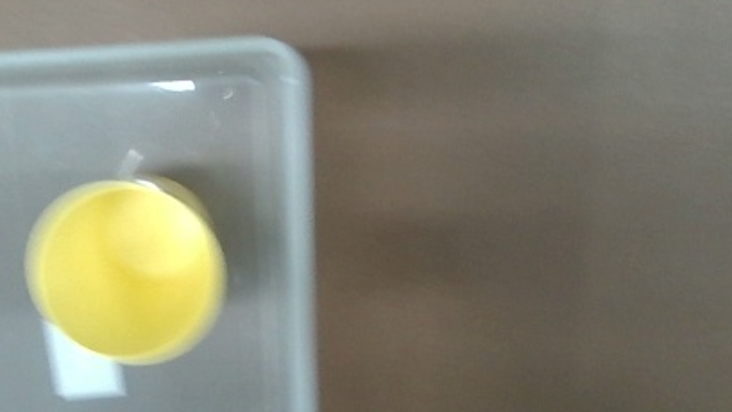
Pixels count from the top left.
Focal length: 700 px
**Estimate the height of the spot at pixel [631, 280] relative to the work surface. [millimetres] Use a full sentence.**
Relative to the work surface, the height of the spot at pixel [631, 280] is 0 millimeters.

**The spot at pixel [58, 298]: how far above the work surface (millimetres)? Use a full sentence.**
Relative to the work surface, the height of the spot at pixel [58, 298] is 75 millimeters.

